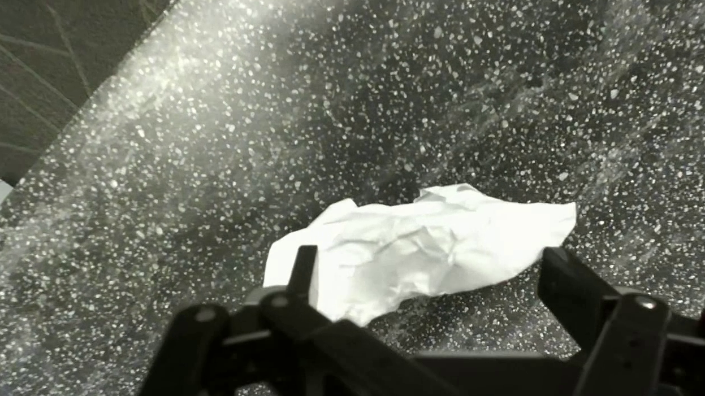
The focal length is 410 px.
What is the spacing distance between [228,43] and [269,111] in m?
0.035

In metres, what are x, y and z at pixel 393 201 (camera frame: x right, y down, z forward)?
(0.022, 0.002, 0.220)

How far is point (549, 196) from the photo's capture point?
22.6 cm

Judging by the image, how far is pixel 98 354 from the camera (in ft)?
0.788

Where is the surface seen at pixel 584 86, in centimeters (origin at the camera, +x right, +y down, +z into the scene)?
(11.5, -5.5, 20.6)

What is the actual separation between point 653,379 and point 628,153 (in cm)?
17.7

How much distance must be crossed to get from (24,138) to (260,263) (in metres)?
1.117

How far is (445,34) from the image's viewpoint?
19.2 cm

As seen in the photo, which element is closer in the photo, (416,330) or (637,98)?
(637,98)

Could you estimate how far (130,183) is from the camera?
0.675ft

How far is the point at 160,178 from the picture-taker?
0.676 ft

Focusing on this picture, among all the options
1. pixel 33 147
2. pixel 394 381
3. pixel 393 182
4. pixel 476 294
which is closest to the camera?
pixel 394 381

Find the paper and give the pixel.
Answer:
(418, 244)

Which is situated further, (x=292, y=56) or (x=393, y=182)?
(x=393, y=182)

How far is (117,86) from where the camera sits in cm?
19.0

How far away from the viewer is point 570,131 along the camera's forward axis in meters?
0.214

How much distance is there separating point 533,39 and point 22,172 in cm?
126.6

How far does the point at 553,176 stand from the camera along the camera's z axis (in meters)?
0.222
